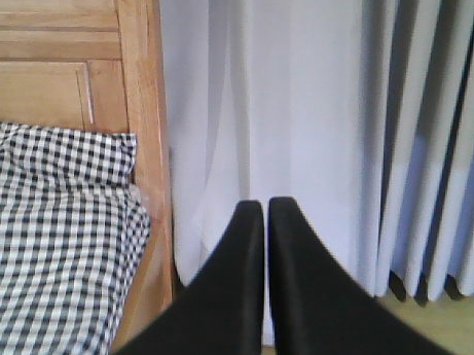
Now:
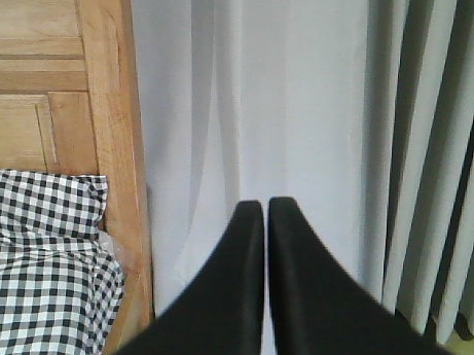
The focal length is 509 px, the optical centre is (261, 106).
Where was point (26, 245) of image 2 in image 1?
[68, 189]
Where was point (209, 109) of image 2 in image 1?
[223, 80]
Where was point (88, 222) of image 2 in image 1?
[120, 173]
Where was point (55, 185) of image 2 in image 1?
[91, 141]
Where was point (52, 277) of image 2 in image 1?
[94, 212]
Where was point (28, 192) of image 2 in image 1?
[69, 146]
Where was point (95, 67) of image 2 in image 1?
[127, 38]
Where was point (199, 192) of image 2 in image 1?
[214, 154]
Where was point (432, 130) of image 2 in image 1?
[423, 104]
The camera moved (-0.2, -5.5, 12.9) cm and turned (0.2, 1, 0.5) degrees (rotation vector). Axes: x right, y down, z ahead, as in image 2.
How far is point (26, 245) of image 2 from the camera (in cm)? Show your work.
Same point in image 1: (68, 189)
Lens distortion: small
With the camera's turn undone = (68, 189) rotated by (-0.2, -1, -0.5) degrees = (58, 193)
Shift in y = 193 − 245 = -52 px
Pixels from centre = 193 − 106 = 87 px
Depth = (focal length × move down − pixels from centre × move ahead) / shift = (509 × (-5.5) − 87 × 12.9) / (-52) = (-2799.5 − 1122.3) / (-52) = -3921.8 / (-52) = 75.4 cm
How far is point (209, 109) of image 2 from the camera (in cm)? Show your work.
Same point in image 1: (223, 80)
Lens distortion: small
With the camera's turn undone = (223, 80) rotated by (-0.2, -1, -0.5) degrees = (214, 82)
Shift in y = 82 − 109 = -27 px
Pixels from centre = 82 − 106 = -24 px
Depth = (focal length × move down − pixels from centre × move ahead) / shift = (509 × (-5.5) − (-24) × 12.9) / (-27) = (-2799.5 − (-309.6)) / (-27) = -2489.9 / (-27) = 92.2 cm
